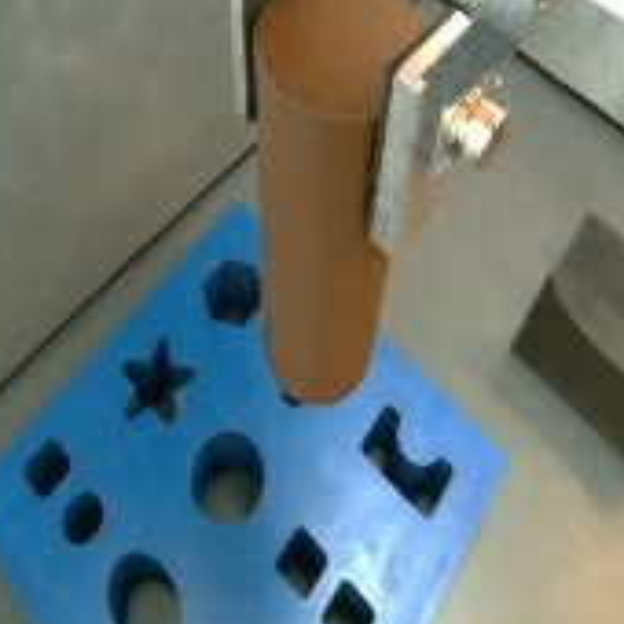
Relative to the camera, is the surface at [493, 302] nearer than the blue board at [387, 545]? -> no
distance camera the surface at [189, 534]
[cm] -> about 32.3 cm
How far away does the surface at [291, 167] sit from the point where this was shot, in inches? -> about 5.3 in
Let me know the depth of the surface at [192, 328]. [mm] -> about 376 mm
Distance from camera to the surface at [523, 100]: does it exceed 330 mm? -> yes
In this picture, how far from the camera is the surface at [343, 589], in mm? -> about 332 mm
